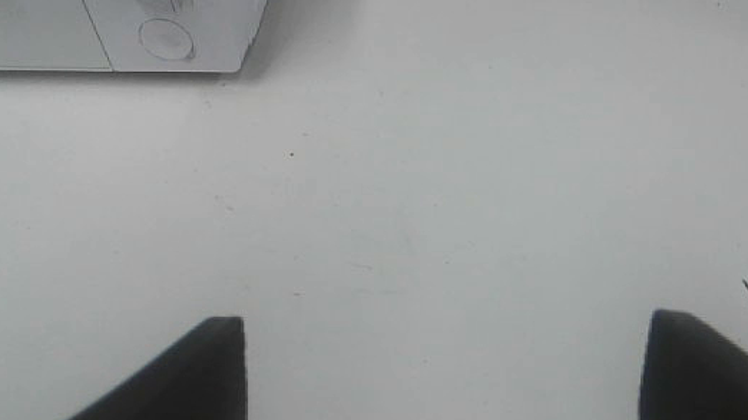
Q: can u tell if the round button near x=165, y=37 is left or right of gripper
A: left
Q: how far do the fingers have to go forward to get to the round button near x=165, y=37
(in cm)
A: about 39.7 centimeters
